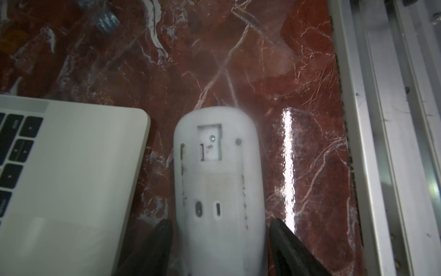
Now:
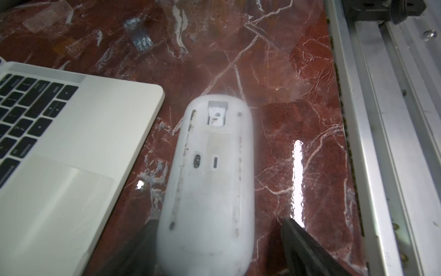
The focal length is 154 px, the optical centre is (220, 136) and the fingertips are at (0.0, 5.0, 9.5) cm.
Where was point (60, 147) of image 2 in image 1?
[40, 198]
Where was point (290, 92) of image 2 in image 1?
[290, 101]
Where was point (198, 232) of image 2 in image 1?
out of view
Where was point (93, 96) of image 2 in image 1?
[64, 131]
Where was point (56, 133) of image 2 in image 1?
[30, 182]
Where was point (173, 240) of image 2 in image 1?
out of view
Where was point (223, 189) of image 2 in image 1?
[231, 239]
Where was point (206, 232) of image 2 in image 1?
out of view
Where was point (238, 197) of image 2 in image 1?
[247, 247]
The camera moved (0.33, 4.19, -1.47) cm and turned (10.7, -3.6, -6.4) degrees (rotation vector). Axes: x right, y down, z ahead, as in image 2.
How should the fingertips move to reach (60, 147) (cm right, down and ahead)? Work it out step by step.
Same point in image 1: (40, 198)
Lens distortion: small
Without the rotation = (40, 198) rotated by (-10.7, 3.6, 6.4) degrees = (41, 207)
Parallax in y = 207 - 147 = 60 px
Pixels from centre = 207 - 136 = 71 px
Depth = (focal length · move down - pixels from centre · move ahead) / parallax = (154 · 4.19 - 71 · (-1.47)) / 60 = (645.26 - (-104.37)) / 60 = 749.63 / 60 = 12.5 cm
Right of the camera = (x - centre x) · depth / focal length = (60 - 220) · 12.5 / 154 = -13.0 cm
Down from the camera = (y - centre y) · depth / focal length = (147 - 136) · 12.5 / 154 = 0.9 cm
From the fingertips = (right, down, depth) - fingertips = (-13.0, 0.9, 12.5) - (0.0, 5.0, 9.5) = (-13.0, -4.1, 3.0) cm
Between the fingers? no
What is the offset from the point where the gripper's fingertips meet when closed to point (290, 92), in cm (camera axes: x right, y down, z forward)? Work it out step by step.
Same point in image 1: (290, 101)
Lens distortion: small
Without the rotation = (290, 101) rotated by (-10.7, 3.6, 6.4) degrees = (302, 138)
Parallax in y = 138 - 92 = 46 px
Pixels from centre = 138 - 136 = 2 px
Depth = (focal length · move down - pixels from centre · move ahead) / parallax = (154 · 4.19 - 2 · (-1.47)) / 46 = (645.26 - (-2.94)) / 46 = 648.2 / 46 = 14.1 cm
Right of the camera ≈ 6.5 cm
Down from the camera ≈ -3.8 cm
From the fingertips = (right, down, depth) - fingertips = (6.5, -3.8, 14.1) - (0.0, 5.0, 9.5) = (6.5, -8.8, 4.6) cm
Between the fingers? no
